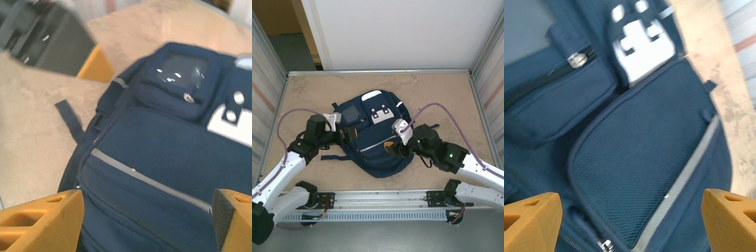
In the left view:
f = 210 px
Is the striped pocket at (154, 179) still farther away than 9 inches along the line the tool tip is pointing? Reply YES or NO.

NO

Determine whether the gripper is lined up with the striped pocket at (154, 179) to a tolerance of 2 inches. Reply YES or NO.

NO

